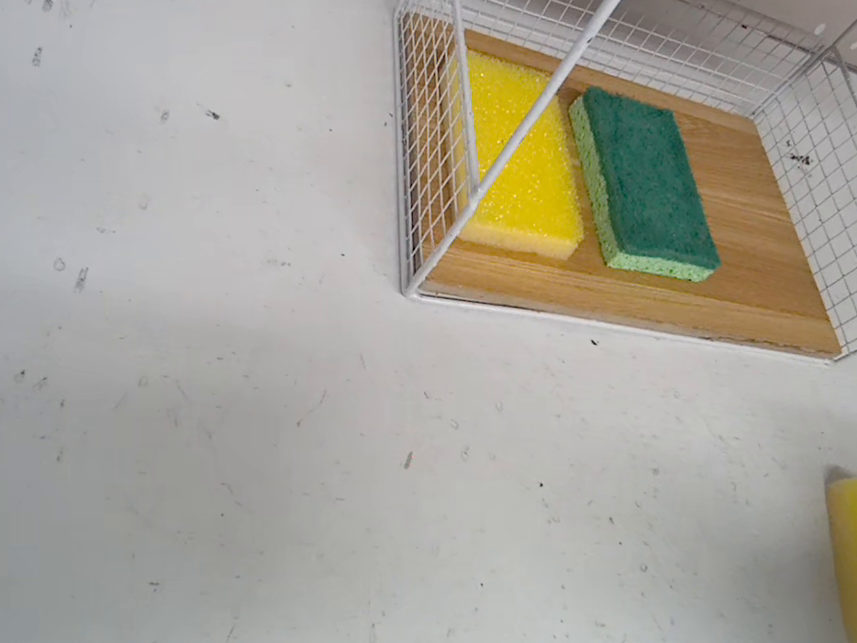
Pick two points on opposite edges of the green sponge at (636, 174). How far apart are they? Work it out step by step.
Actual size ≈ 11.9 cm
Opposite edges: (612, 95), (667, 276)
Apparent size = sqrt((667 - 612)^2 + (276 - 95)^2) = 189 px
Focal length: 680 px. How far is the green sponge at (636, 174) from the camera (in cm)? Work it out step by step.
Depth = focal length * actual size / apparent size = 680 * 11.9 / 189 = 42.8 cm
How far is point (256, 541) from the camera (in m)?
0.266
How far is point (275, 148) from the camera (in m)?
0.358
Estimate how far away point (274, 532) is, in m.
0.270
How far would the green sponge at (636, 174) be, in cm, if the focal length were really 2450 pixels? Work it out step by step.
Depth = focal length * actual size / apparent size = 2450 * 11.9 / 189 = 154.3 cm
